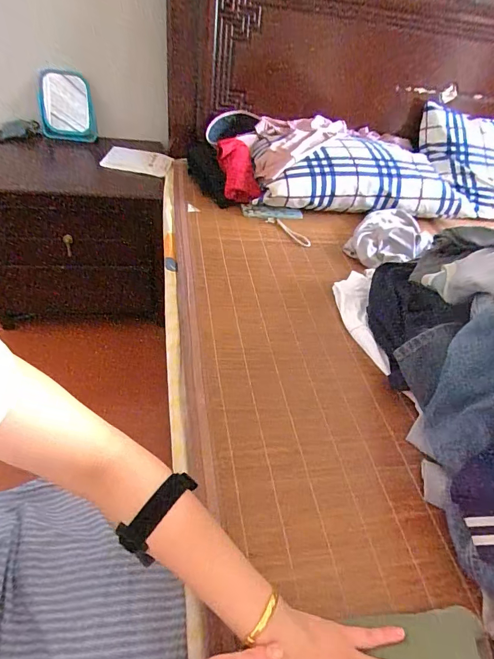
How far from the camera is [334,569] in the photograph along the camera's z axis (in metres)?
0.435

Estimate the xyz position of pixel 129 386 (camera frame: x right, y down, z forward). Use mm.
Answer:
(-386, 186, 1244)

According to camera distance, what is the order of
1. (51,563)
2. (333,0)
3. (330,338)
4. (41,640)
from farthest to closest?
(333,0), (330,338), (51,563), (41,640)

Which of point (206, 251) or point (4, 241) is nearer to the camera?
point (206, 251)

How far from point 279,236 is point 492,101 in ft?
3.129

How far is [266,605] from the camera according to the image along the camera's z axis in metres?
0.350

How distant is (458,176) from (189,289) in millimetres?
945

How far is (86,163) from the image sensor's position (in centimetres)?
113.5

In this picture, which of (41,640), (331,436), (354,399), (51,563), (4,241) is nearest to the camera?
(41,640)

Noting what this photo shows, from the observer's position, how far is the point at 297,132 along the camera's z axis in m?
1.085

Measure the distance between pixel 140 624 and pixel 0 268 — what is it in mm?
1044

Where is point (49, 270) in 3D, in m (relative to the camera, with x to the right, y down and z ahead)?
(-0.584, -0.173, 1.117)

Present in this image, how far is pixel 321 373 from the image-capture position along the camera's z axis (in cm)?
63.6

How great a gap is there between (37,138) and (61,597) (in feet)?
4.048

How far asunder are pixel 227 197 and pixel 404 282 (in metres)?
0.522

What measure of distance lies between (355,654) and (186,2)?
1.625m

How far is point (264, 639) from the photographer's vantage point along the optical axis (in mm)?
336

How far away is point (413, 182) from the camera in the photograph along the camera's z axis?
104.1 cm

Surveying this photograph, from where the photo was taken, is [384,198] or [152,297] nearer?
[384,198]

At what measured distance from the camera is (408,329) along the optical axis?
0.665 m

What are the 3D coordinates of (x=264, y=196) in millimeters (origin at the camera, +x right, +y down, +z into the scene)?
(44, -340, 972)

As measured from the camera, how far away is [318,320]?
2.374 ft

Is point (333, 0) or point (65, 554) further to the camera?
point (333, 0)
